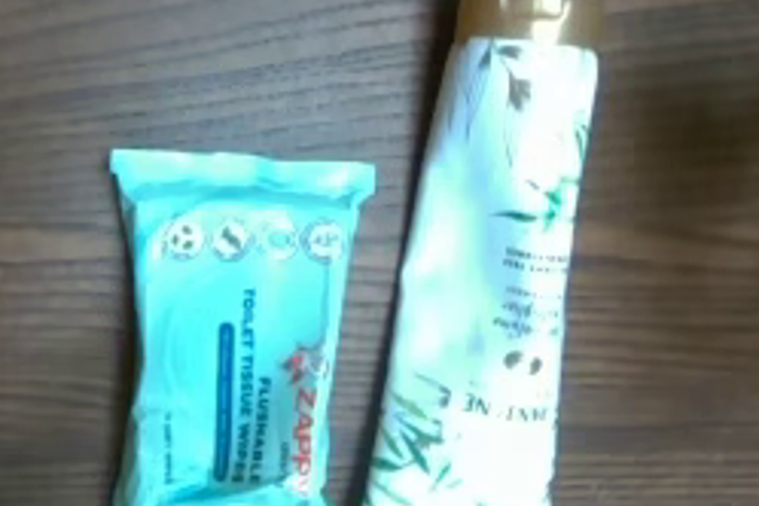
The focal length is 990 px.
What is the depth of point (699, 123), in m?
0.37
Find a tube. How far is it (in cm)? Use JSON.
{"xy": [464, 455], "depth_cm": 31.6}
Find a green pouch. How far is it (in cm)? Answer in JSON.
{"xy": [239, 220], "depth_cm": 31.9}
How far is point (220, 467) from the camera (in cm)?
31.3
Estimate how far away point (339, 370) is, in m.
0.34
